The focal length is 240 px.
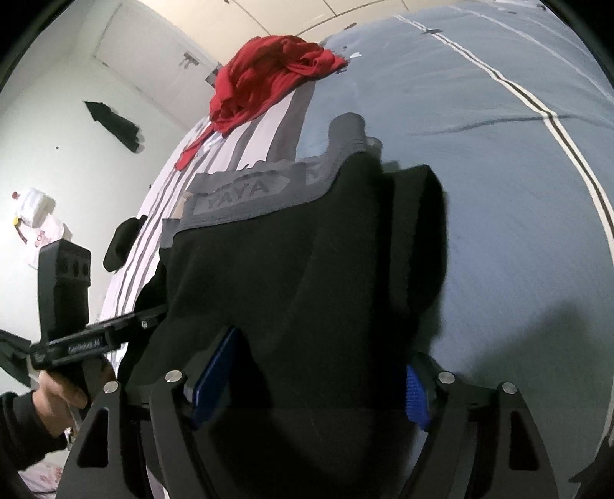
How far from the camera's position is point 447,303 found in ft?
0.298

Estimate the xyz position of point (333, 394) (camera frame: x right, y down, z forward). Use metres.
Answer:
(0.010, 0.046, 0.074)

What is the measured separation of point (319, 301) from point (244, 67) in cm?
42.5

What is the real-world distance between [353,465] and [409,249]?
8.4 centimetres

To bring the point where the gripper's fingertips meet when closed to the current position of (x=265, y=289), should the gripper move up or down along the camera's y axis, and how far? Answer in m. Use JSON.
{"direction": "up", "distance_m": 0.024}

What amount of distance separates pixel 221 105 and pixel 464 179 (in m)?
0.451

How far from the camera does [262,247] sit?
0.121 m

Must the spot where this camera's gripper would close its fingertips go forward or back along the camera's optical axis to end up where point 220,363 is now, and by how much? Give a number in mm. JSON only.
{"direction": "back", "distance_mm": 45}

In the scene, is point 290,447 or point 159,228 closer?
point 290,447

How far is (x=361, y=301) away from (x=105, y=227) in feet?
7.543

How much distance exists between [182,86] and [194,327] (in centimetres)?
260.6

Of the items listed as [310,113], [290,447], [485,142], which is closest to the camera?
[290,447]

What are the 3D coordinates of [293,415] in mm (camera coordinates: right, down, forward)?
(-5, 58, 78)

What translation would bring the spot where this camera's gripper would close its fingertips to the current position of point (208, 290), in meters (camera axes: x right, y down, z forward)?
(-0.059, -0.021, 0.001)

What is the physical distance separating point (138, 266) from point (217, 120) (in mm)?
356

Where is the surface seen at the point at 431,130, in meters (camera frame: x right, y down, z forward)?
(0.091, -0.098, 0.133)

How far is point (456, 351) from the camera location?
0.080 meters

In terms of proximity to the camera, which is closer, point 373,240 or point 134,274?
point 373,240

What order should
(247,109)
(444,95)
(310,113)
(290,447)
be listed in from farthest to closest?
(247,109) > (310,113) > (444,95) > (290,447)

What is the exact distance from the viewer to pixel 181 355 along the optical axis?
11.8 centimetres

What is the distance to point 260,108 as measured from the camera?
1.172ft

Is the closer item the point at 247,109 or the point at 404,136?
the point at 404,136

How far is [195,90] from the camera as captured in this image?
165.4 centimetres

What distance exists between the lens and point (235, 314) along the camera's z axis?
117 mm

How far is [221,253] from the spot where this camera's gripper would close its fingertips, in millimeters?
68

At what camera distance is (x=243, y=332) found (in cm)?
11.0

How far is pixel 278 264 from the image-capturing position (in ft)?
0.370
